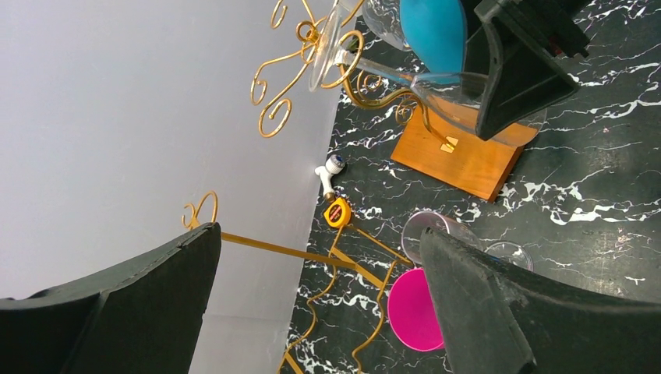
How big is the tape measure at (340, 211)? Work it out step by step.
Physical span ≈ 6.0 cm
Endpoints: (328, 224), (348, 204)
Apparent span = sqrt((348 - 328)^2 + (224 - 204)^2) = 28 px
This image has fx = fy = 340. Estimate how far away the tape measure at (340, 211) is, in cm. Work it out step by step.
Depth = focal length * physical span / apparent span = 340 * 6.0 / 28 = 72.9 cm
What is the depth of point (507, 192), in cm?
48.9
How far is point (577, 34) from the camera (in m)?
0.23
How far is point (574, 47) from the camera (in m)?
0.24
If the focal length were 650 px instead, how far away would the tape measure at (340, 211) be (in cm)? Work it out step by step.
Depth = focal length * physical span / apparent span = 650 * 6.0 / 28 = 139.3 cm
